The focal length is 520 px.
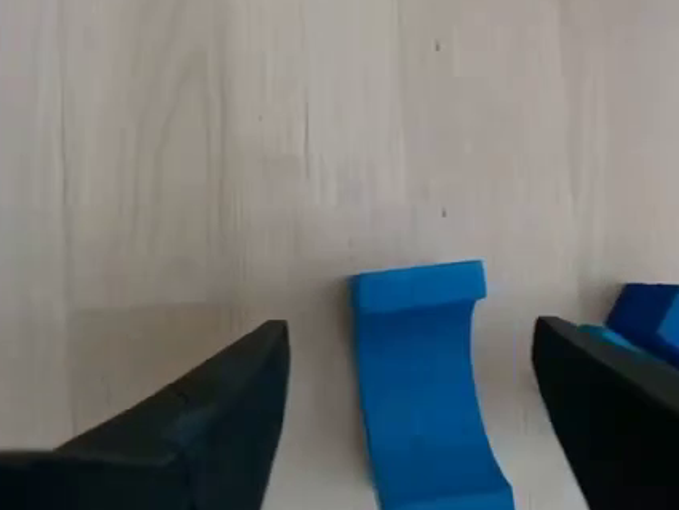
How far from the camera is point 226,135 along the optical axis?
0.143 meters

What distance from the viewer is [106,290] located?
0.462ft

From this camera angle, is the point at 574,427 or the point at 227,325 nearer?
the point at 574,427

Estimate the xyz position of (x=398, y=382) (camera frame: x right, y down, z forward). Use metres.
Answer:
(0.015, 0.032, 0.131)

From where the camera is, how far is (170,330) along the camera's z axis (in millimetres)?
141

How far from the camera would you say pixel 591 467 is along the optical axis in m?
0.083

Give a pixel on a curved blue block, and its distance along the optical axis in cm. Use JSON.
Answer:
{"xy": [427, 397], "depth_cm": 13.0}

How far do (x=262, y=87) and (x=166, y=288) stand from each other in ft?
0.200

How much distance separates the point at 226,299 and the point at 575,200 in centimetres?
10.2

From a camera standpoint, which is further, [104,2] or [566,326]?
[104,2]

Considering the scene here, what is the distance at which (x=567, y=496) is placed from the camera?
5.53 inches

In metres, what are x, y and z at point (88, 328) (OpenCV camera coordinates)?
(-0.067, 0.020, 0.140)

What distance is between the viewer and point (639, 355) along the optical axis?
0.083 meters

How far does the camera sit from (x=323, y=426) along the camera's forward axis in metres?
0.140

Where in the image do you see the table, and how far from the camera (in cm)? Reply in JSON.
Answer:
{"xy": [90, 152], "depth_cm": 14.2}

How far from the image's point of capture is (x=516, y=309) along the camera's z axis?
0.468 feet

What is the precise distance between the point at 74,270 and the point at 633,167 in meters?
0.158

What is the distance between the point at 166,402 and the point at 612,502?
0.068 metres
